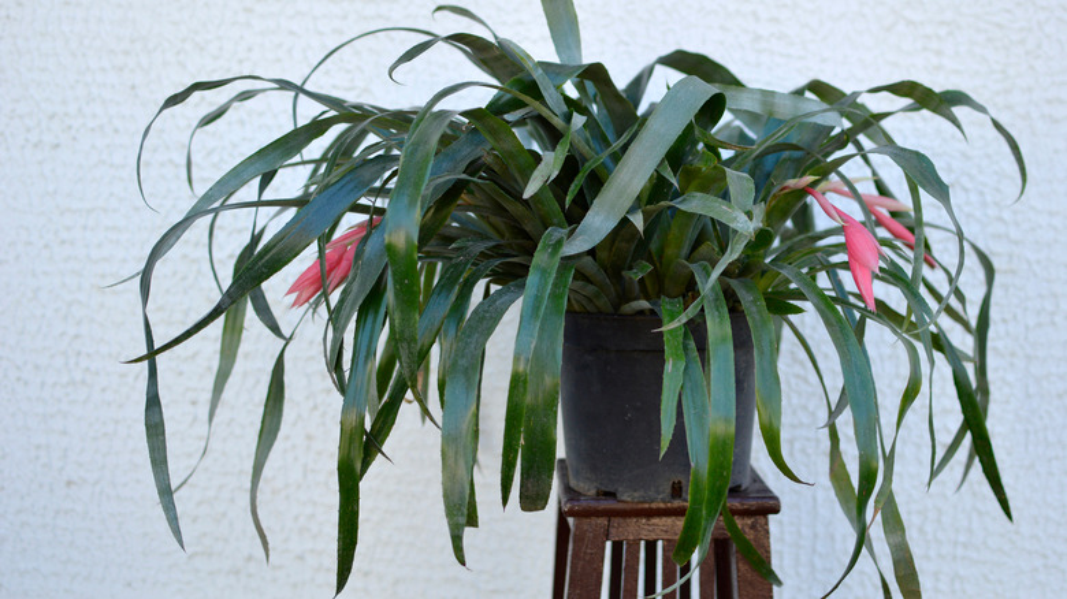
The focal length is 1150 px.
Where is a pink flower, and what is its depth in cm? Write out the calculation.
Location: (855, 248)
Edges: (810, 188), (873, 309)
Span in pixels = √((873 - 810)² + (309 - 188)²) = 136 px
True span ≈ 12.2 cm
Depth = focal length · true span / span in pixels = 1150 · 12.2 / 136 = 103.2 cm
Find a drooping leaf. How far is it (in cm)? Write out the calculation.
Location: (356, 428)
Edges: (337, 592), (380, 281)
Span in pixels = √((380 - 337)² + (592 - 281)²) = 314 px
True span ≈ 25.9 cm
Depth = focal length · true span / span in pixels = 1150 · 25.9 / 314 = 94.9 cm
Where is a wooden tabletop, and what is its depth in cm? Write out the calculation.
Location: (643, 509)
Edges: (561, 501), (780, 503)
Span in pixels = √((780 - 561)² + (503 - 501)²) = 219 px
True span ≈ 21.8 cm
Depth = focal length · true span / span in pixels = 1150 · 21.8 / 219 = 114.5 cm
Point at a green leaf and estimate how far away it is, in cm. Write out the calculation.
Location: (855, 397)
Edges: (795, 268), (855, 564)
Span in pixels = √((855 - 795)² + (564 - 268)²) = 302 px
True span ≈ 25.8 cm
Depth = focal length · true span / span in pixels = 1150 · 25.8 / 302 = 98.2 cm
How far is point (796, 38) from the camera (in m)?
1.565
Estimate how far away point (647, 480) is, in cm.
114.3
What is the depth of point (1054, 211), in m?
1.531
